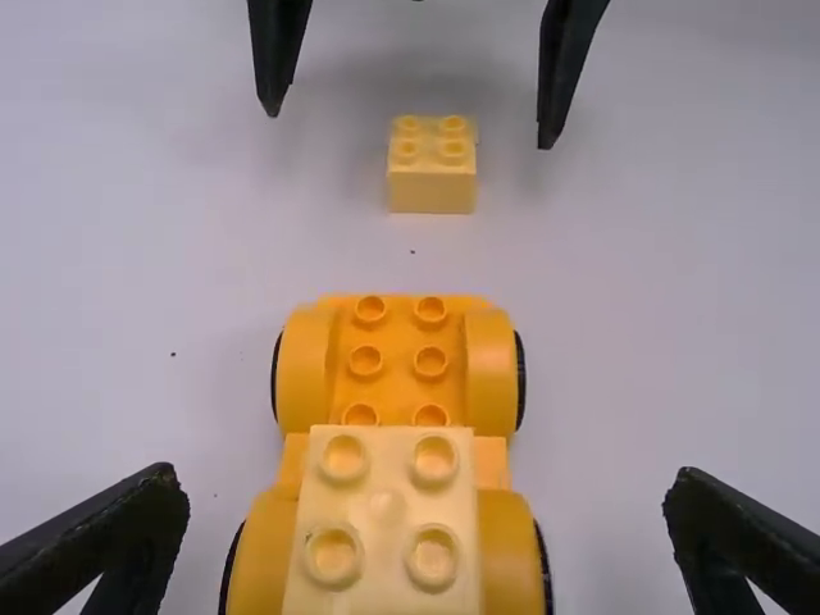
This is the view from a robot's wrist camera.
Question: How distant is the pale yellow block at pixel (386, 518) from the gripper fingertips in inches?
Answer: 0.4

